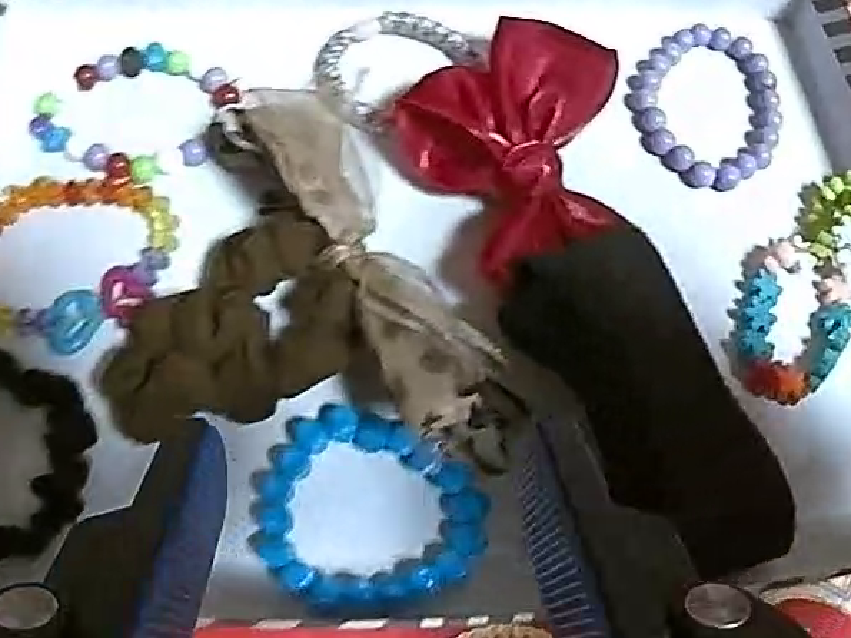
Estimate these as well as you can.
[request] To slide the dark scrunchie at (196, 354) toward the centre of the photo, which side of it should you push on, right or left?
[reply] Left.
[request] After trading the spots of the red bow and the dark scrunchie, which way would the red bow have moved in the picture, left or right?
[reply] Left.
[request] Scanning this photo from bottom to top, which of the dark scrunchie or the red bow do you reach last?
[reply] The red bow.
